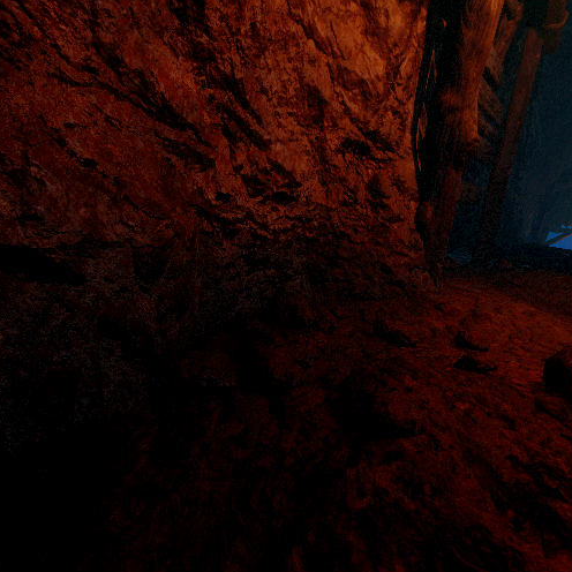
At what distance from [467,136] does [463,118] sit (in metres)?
0.14

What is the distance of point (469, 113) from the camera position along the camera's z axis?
2.69 metres

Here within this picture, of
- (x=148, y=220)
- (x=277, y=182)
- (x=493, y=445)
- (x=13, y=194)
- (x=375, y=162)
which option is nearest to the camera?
(x=493, y=445)

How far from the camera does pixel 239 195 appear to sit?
7.24 ft

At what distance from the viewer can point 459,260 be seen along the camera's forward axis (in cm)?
549

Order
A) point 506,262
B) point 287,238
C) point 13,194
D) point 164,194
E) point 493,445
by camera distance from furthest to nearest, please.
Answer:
point 506,262, point 287,238, point 164,194, point 13,194, point 493,445

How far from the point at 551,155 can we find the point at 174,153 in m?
12.5

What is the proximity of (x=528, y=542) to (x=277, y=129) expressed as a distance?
2.23 m

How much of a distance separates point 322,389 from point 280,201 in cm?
140

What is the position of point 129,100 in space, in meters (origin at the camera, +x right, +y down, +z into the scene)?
(-0.62, -0.73, 1.54)

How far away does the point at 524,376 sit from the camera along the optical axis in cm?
154

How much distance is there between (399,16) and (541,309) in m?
2.64

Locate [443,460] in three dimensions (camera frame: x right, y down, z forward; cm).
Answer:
(45, 50, 100)

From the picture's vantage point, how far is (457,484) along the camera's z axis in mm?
915

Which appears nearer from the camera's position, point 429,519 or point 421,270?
point 429,519

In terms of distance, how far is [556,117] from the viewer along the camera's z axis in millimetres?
9166

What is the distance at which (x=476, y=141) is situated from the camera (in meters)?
2.71

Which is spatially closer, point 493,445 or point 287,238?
point 493,445

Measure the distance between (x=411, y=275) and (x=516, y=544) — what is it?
7.71 feet

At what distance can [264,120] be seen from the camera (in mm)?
2196

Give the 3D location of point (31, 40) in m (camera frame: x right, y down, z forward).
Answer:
(-0.76, -0.74, 1.20)

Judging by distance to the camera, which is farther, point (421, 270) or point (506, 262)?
point (506, 262)

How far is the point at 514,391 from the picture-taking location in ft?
4.59
